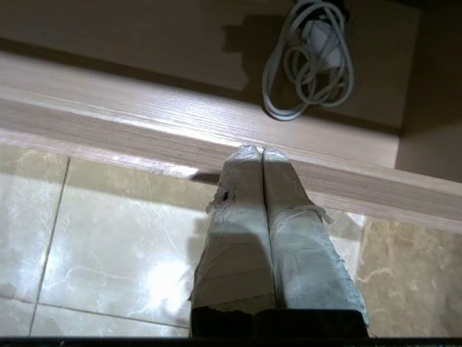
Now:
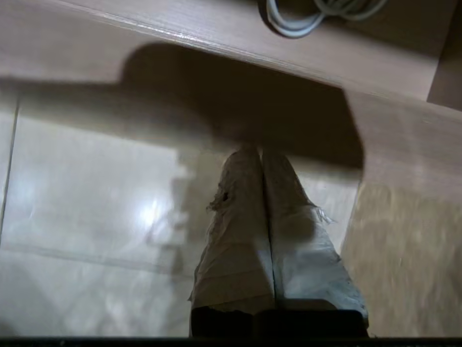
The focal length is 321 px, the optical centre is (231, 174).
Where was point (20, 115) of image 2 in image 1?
[66, 185]
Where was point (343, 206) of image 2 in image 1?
[349, 261]
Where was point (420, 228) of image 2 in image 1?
[415, 278]
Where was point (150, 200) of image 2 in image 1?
[173, 260]
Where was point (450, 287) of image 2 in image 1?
[446, 332]
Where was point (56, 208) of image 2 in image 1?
[89, 268]
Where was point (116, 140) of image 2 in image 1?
[144, 206]
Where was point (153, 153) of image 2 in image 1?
[175, 217]
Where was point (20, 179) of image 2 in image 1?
[61, 241]
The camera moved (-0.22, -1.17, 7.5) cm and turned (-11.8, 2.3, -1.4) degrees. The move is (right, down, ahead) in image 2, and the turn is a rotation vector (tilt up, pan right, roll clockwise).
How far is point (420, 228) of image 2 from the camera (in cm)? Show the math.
Match in image 1: (415, 278)
Lens distortion: small
With the camera's turn undone = (415, 278) rotated by (11.8, -2.3, 1.4) degrees = (389, 211)
Parallax in x = 389 - 420 = -31 px
Pixels from centre = 389 - 231 = 158 px
Depth = (focal length × move right - pixels from centre × move ahead) / parallax = (321 × (-0.22) - 158 × 7.5) / (-31) = (-70.62 - 1185) / (-31) = -1255.62 / (-31) = 40.5 cm
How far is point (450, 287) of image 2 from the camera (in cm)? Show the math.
Match in image 1: (446, 332)
Lens distortion: small
With the camera's turn undone = (446, 332) rotated by (11.8, -2.3, 1.4) degrees = (410, 258)
Parallax in x = 410 - 450 = -40 px
Pixels from centre = 410 - 231 = 179 px
Depth = (focal length × move right - pixels from centre × move ahead) / parallax = (321 × (-0.22) - 179 × 7.5) / (-40) = (-70.62 - 1342.5) / (-40) = -1413.12 / (-40) = 35.3 cm
